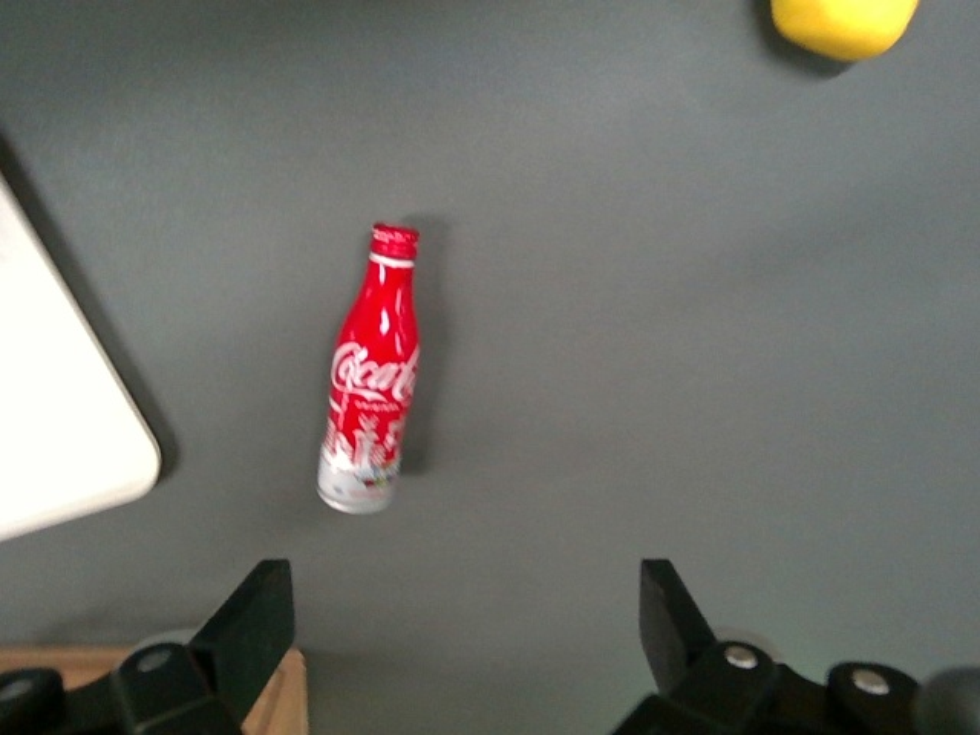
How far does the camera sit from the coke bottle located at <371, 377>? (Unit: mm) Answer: ~349 mm
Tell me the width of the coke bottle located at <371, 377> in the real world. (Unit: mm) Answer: ~51 mm
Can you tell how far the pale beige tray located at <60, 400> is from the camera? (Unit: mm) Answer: ~390 mm
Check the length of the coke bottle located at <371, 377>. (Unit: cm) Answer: ~18.4 cm
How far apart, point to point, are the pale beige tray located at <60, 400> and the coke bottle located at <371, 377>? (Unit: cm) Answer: ~22.2 cm
